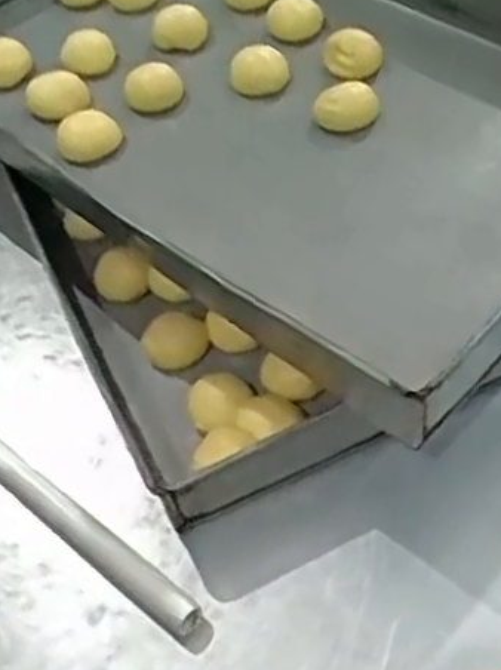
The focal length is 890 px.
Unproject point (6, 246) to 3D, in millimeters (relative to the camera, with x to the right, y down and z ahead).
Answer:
(-199, -72, 741)

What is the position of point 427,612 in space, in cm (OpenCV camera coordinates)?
(10.2, 16.1, 50.5)

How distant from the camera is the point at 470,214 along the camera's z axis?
638mm

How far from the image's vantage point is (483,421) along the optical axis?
0.58 m

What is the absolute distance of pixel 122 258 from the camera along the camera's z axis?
2.193 feet

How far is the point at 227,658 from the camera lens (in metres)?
0.50

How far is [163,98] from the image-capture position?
2.360 ft

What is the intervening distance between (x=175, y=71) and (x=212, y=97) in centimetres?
3.8

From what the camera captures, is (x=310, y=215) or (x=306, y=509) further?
(x=310, y=215)

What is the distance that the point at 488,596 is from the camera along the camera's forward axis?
0.51m

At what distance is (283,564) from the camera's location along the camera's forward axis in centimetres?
53.2

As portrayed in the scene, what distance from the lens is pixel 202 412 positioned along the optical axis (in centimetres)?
59.5

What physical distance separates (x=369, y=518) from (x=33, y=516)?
0.703 feet

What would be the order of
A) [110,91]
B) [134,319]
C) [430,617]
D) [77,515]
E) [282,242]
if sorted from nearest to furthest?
[430,617] < [77,515] < [282,242] < [134,319] < [110,91]

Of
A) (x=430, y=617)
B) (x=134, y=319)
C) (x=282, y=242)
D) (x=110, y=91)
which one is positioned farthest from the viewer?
(x=110, y=91)

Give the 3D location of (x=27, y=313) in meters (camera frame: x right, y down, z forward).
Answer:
(-0.169, -0.016, 0.688)

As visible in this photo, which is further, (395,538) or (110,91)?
(110,91)

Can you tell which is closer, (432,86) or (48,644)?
(48,644)

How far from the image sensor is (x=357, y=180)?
656 mm

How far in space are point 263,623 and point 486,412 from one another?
0.20 m

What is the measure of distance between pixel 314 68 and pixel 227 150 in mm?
116

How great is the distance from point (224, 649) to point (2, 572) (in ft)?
0.50

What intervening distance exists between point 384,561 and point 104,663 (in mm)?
173
